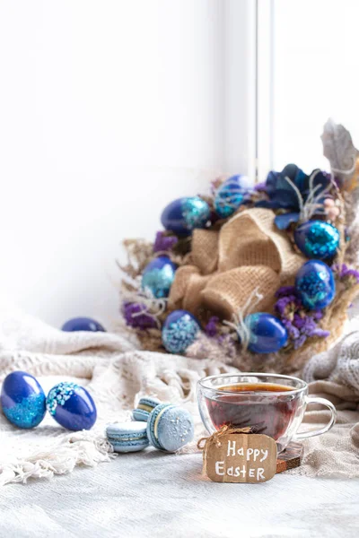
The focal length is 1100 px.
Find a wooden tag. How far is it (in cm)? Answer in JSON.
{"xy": [240, 458], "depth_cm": 90.8}
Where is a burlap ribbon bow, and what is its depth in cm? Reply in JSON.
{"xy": [235, 265], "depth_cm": 132.9}
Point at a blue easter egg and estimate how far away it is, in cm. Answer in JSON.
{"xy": [72, 406], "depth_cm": 106.5}
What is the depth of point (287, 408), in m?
0.933
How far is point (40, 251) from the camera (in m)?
1.581
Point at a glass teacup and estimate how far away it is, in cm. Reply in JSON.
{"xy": [258, 405], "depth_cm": 92.4}
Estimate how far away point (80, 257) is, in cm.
161.5
